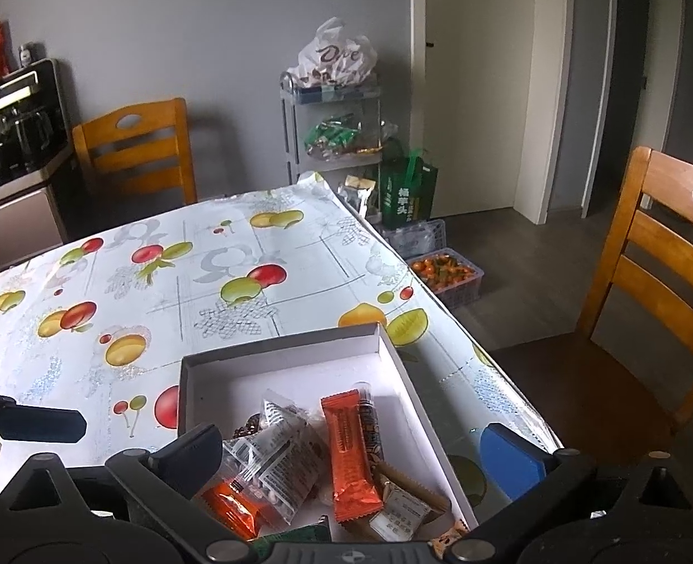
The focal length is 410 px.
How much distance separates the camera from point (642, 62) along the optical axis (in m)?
2.110

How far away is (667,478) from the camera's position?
0.204 feet

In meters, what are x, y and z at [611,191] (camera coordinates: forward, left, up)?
(2.687, -2.016, 0.753)

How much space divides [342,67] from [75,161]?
0.995 m

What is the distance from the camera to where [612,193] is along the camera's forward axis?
2700 millimetres

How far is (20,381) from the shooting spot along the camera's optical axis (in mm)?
393

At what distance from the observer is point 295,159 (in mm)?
1545

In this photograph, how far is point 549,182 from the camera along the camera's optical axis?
2140 mm

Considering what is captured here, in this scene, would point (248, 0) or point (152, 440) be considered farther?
point (248, 0)

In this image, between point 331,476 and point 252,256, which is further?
point 252,256

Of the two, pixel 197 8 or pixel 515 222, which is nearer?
pixel 197 8

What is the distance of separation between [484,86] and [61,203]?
195.2 centimetres

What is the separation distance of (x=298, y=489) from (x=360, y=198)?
1.444 m

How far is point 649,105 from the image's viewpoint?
2.249 m

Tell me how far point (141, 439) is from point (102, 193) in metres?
1.291

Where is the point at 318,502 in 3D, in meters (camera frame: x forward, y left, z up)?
(0.276, 0.021, -0.161)

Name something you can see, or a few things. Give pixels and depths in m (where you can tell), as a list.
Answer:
- long orange bar (349, 457): 0.273 m
- wire cart (333, 128)
- coffee machine (13, 122)
- shallow white box (283, 357): 0.387 m
- small orange packet (235, 506): 0.257 m
- green bag (408, 189): 1.631 m

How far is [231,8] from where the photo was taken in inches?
47.68
